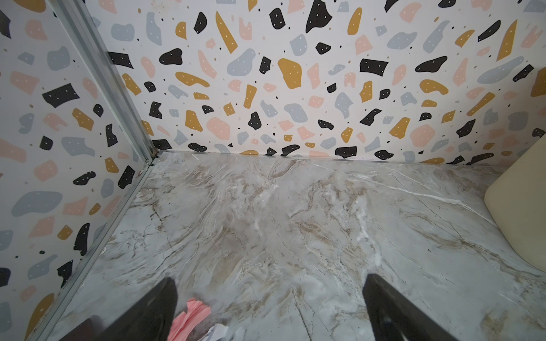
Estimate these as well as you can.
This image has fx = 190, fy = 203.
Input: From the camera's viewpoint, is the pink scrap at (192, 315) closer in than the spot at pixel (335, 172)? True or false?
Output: True
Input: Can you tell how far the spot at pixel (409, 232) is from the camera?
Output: 360 millimetres
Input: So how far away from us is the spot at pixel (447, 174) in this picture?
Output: 462 millimetres
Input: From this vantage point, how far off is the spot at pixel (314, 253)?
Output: 330 millimetres
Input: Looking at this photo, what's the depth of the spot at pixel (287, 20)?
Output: 328 millimetres
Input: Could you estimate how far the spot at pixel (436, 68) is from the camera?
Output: 370 millimetres
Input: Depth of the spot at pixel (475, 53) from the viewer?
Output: 351 millimetres
